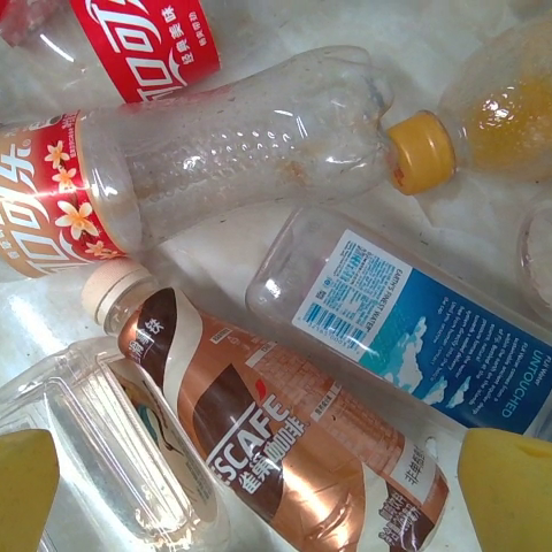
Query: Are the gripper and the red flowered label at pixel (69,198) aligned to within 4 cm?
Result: nope
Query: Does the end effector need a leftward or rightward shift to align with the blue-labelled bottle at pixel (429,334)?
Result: right
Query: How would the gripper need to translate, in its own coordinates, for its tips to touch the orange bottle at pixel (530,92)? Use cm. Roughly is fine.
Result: 11 cm right, 6 cm up, 12 cm forward
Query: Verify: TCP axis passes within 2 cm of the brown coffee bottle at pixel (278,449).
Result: nope
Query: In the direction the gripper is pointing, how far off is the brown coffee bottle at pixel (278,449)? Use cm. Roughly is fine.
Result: about 5 cm
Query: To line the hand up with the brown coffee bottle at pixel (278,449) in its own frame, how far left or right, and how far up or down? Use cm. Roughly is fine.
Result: 1 cm right, 5 cm down
